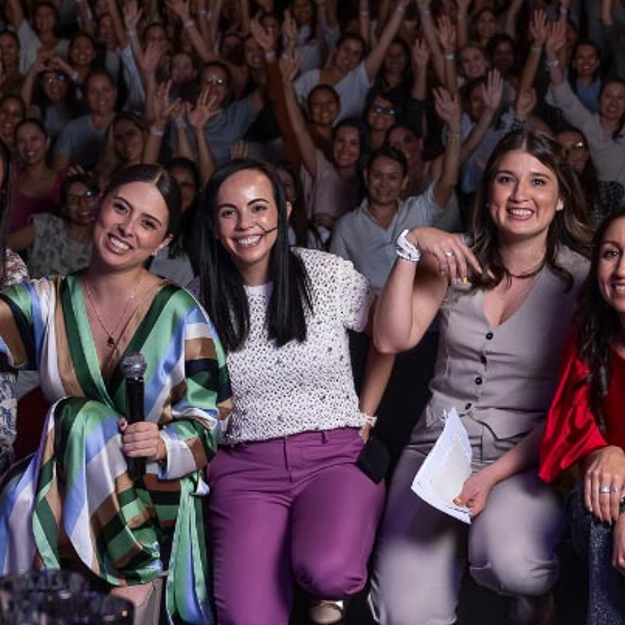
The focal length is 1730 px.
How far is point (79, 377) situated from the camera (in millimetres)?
3870

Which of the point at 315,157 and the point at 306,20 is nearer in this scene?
the point at 315,157

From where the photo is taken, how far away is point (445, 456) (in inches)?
153

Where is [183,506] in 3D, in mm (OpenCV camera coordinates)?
(-290, 438, 3950)

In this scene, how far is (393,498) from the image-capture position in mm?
4144

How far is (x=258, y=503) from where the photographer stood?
4.05 meters

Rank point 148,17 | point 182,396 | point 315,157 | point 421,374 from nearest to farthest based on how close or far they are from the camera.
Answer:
point 182,396
point 421,374
point 315,157
point 148,17

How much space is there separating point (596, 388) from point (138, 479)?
101 centimetres

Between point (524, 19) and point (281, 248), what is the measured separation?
229 inches

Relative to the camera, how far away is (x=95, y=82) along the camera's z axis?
7.47m

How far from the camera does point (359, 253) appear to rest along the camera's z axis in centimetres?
641

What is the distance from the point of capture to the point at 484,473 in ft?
13.1

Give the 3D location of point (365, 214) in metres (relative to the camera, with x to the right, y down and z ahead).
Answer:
(0.20, -0.36, 6.43)

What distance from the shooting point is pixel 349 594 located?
157 inches

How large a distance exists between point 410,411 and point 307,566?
144cm

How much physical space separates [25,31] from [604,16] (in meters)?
3.11

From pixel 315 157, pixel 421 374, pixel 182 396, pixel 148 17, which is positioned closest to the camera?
pixel 182 396

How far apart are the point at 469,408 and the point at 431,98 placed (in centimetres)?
410

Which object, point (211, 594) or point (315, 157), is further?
point (315, 157)

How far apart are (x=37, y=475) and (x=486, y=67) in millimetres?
4783

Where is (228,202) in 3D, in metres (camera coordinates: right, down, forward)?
(-0.19, -0.25, 3.99)

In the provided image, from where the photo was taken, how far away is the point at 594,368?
149 inches

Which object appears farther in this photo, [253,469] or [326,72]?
[326,72]
